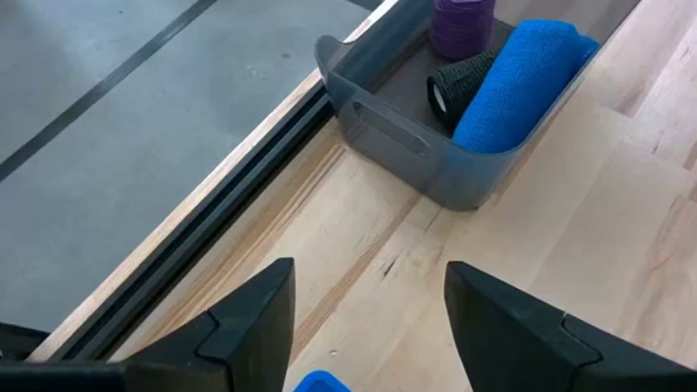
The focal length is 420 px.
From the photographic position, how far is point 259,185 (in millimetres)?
304

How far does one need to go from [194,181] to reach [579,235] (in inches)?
49.11

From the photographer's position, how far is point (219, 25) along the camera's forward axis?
1716mm

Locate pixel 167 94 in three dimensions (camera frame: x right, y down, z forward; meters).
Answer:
(-0.679, -0.381, 1.550)

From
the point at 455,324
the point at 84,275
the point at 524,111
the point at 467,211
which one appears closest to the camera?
the point at 455,324

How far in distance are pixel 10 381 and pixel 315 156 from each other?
289mm

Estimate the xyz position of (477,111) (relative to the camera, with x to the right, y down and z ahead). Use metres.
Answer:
(0.079, -0.052, 0.261)

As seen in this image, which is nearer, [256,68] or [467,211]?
[467,211]

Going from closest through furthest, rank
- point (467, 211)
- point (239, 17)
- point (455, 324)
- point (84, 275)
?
1. point (455, 324)
2. point (467, 211)
3. point (84, 275)
4. point (239, 17)

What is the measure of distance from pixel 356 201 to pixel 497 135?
102 mm

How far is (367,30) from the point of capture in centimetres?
31.1

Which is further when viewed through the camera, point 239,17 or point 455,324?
point 239,17

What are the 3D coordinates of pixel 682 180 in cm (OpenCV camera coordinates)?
(22.4, -1.0, 28.7)

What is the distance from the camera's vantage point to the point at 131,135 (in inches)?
57.75

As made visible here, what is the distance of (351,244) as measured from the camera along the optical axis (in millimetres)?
282

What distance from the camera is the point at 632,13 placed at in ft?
1.19

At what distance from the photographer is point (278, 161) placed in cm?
30.9

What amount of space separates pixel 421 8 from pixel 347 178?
5.93 inches

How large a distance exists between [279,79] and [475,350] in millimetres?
1537

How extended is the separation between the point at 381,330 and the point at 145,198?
1.27 metres

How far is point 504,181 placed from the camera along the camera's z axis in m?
0.30

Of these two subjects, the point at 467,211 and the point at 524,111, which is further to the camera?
the point at 467,211

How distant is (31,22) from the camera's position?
6.040 ft
